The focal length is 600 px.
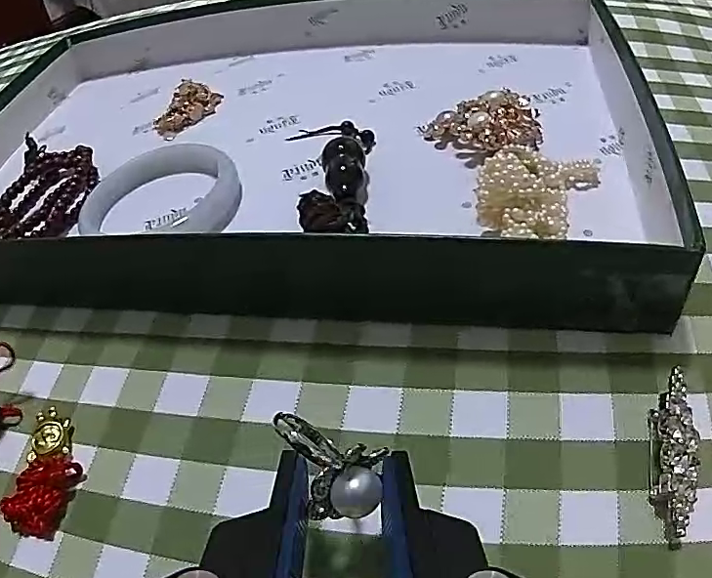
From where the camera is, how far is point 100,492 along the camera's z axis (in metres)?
0.154

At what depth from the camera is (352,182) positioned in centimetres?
21.7

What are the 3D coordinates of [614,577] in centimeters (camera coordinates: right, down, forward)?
(6.1, 6.6, 11.9)

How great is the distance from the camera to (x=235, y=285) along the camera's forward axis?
0.181 m

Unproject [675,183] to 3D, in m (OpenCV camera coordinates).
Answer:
(0.096, -0.033, 0.162)

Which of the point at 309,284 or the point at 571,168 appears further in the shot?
the point at 571,168

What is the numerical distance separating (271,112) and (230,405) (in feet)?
0.542

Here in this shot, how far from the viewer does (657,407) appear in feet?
0.477

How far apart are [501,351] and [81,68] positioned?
0.345 meters

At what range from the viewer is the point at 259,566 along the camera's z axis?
7.8 cm

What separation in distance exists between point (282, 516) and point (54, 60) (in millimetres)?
365

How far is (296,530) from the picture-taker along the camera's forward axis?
88 millimetres

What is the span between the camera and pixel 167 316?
19.9 centimetres

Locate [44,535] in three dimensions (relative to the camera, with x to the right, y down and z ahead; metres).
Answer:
(-0.089, 0.069, 0.145)

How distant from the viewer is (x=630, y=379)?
15.6 cm

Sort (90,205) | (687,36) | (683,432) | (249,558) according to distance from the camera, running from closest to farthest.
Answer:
(249,558) → (683,432) → (90,205) → (687,36)

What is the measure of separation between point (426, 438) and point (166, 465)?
7.2cm

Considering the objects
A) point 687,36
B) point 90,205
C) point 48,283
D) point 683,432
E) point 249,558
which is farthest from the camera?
point 687,36

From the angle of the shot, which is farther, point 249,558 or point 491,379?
point 491,379

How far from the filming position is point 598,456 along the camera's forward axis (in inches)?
5.58

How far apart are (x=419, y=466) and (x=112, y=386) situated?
0.101 meters

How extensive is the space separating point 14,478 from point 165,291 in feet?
0.260

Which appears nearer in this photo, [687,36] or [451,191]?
[451,191]
